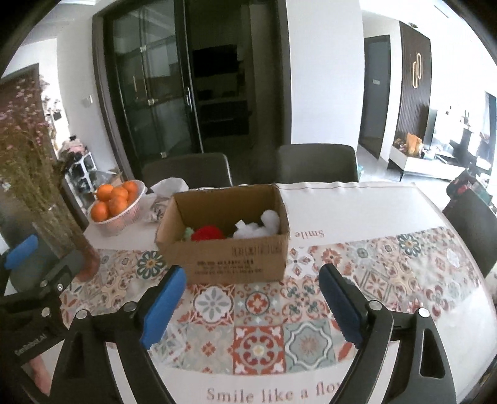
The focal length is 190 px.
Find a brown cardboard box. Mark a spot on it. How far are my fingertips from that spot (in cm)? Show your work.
Where the fingertips would meet: at (252, 266), depth ≈ 12.9 cm
Brown cardboard box: at (230, 260), depth ≈ 33.1 cm
Forward = object depth - fingertip depth = 33.1 - 12.9 = 20.2 cm
Right of the fingertips ≈ -3.8 cm
Down from the fingertips ≈ 4.5 cm
Distance = sqrt(forward^2 + right^2 + down^2) = sqrt(20.2^2 + (-3.8)^2 + 4.5^2) = 21.0 cm
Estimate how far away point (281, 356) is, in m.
0.27
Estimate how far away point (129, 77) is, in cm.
105.2
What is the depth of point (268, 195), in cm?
42.0
